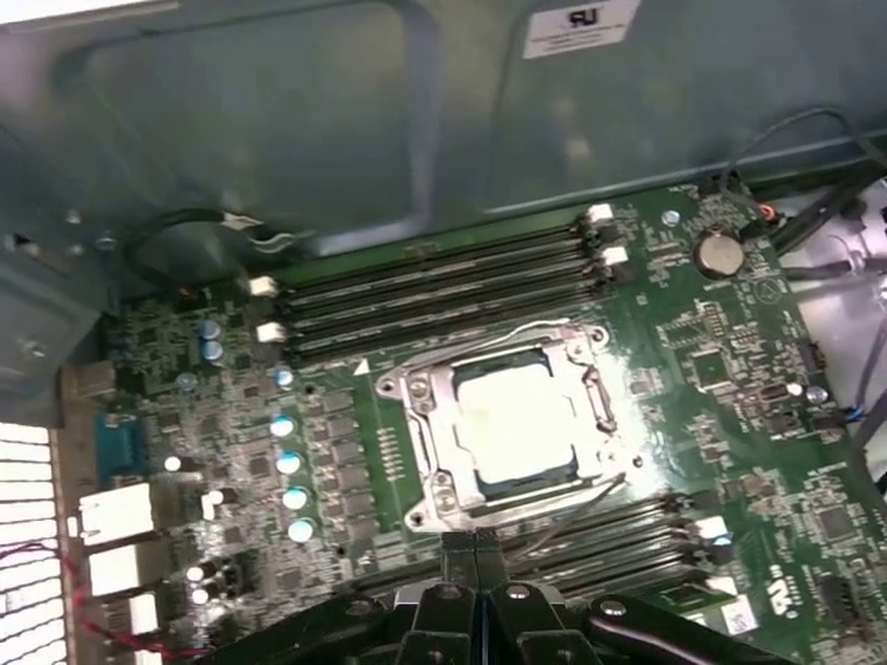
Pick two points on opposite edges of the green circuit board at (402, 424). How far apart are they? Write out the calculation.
Physical size: about 29.7 cm
Edges: (143, 424), (843, 424)
Size in pixels = 843 - 143 = 700 px
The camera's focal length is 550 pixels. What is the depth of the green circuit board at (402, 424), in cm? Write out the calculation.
Distance from the camera = focal length * physical size / size in pixels = 550 * 29.7 / 700 = 23.3 cm
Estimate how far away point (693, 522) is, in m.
0.213
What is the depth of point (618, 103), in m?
0.189
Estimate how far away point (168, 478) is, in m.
0.219
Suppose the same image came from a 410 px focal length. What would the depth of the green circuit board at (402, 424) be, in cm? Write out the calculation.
Distance from the camera = focal length * physical size / size in pixels = 410 * 29.7 / 700 = 17.4 cm
